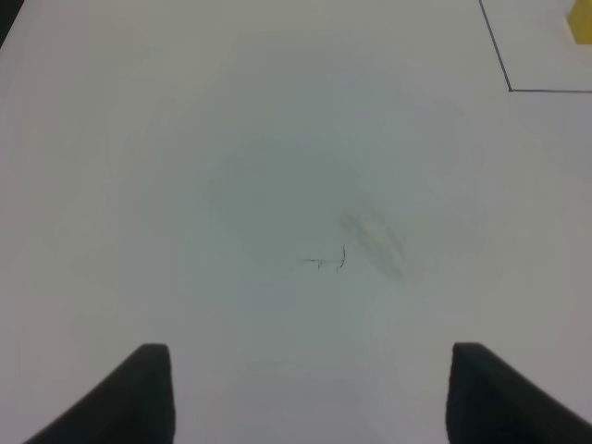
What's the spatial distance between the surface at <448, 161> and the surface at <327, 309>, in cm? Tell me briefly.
As the crow flies, the surface at <448, 161> to the surface at <327, 309> is 16.7 centimeters.
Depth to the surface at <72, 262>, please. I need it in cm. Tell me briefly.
From the viewpoint of this photo, the surface at <72, 262> is 40.7 centimeters away.
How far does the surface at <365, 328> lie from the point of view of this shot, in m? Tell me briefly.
The depth of the surface at <365, 328> is 0.378 meters.
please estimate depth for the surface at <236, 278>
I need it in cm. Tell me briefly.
The surface at <236, 278> is at a depth of 39.9 centimeters.
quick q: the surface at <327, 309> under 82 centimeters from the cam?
yes
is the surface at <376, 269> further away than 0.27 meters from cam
yes
